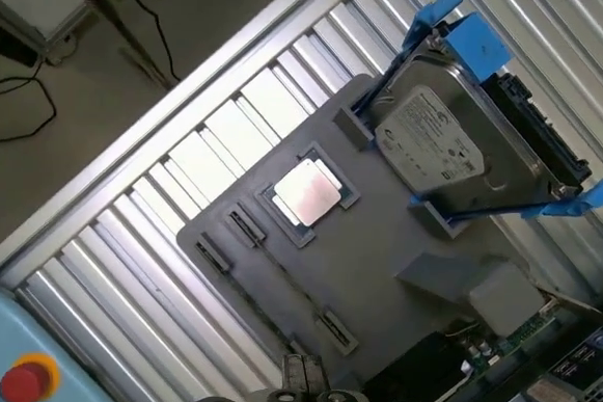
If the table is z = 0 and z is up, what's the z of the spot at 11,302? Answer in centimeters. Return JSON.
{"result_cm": 3.6}

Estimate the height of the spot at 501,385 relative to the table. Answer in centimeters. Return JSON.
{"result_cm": 1.7}

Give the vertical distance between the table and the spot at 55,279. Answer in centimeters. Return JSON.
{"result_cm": 0.0}

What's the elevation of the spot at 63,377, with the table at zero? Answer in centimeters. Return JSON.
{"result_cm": 4.1}

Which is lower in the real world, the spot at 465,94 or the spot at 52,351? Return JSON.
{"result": "spot at 52,351"}

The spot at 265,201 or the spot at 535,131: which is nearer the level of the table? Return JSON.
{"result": "spot at 265,201"}

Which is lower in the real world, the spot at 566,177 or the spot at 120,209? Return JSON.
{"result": "spot at 120,209"}

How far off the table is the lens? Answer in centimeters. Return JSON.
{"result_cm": 34.1}

